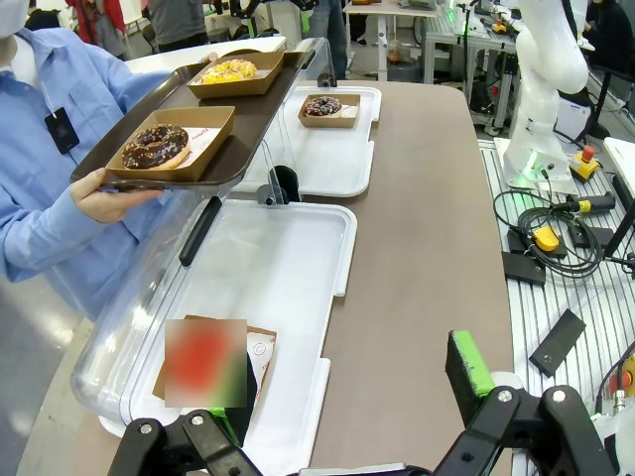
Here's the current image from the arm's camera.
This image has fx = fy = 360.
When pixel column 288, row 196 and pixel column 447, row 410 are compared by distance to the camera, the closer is pixel column 447, row 410.
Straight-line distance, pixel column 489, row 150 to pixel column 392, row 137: 40.3 centimetres.
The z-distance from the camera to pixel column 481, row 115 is 229.2 centimetres.
